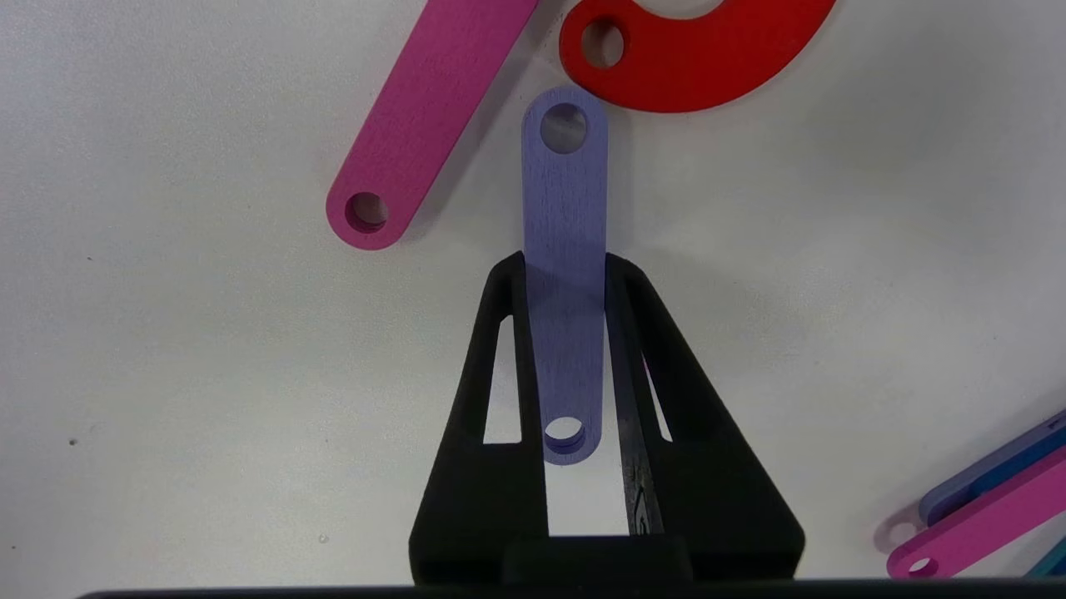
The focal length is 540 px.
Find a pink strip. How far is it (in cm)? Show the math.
Location: (468, 30)
Edge pixels: (384, 87), (460, 132)
Size in the image = √((460 − 384)² + (132 − 87)²) = 88 px
Physical size ≈ 1.8 cm
Depth = focal length × physical size / size in the image = 540 × 1.8 / 88 = 11.0 cm
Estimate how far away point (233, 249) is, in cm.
12.4
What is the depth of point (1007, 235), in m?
0.14
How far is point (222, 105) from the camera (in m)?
0.11
